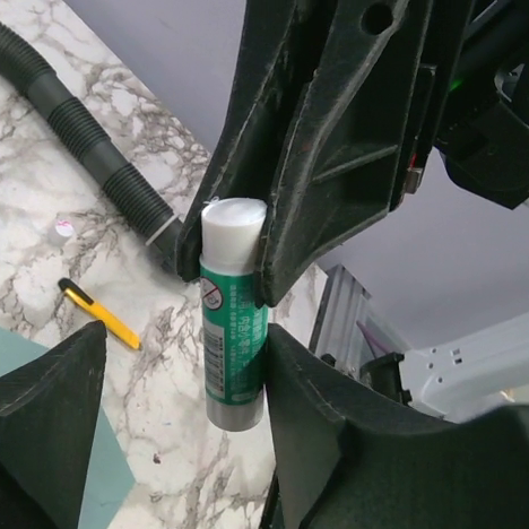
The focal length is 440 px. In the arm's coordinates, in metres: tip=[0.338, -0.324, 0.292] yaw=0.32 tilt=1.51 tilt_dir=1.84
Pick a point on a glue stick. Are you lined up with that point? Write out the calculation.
Glue stick: at (234, 324)
Spot straight below the gripper: (183, 332)
Error right in the image ≈ -0.003 m
Error up in the image ≈ -0.011 m
Image right, in the arm's axes = (cos(yaw), sin(yaw)) = (cos(0.32), sin(0.32)) = (0.949, 0.315)
Image up, in the arm's axes = (-sin(yaw), cos(yaw)) = (-0.315, 0.949)
Move = error right * image right + error up * image up = -0.003 * (0.949, 0.315) + (-0.011) * (-0.315, 0.949) = (0.001, -0.011) m
New position = tip + move = (0.338, -0.324) + (0.001, -0.011) = (0.339, -0.335) m
Length of the move = sqrt(0.001^2 + (-0.011)^2) = 0.011 m
Lined up (within 0.02 m)? 0.011 < 0.02, so yes
